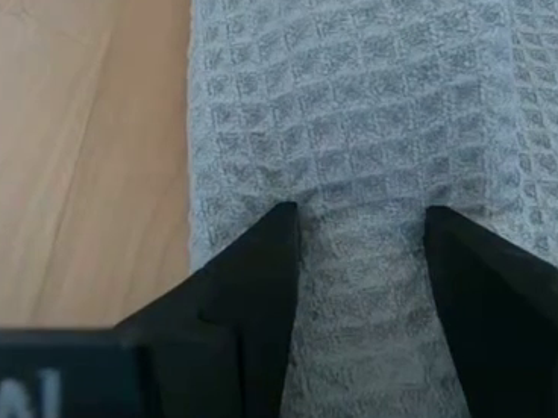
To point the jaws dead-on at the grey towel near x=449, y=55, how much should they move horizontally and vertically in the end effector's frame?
0.018 metres right, then 0.039 metres up

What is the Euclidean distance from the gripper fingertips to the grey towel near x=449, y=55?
0.044 metres

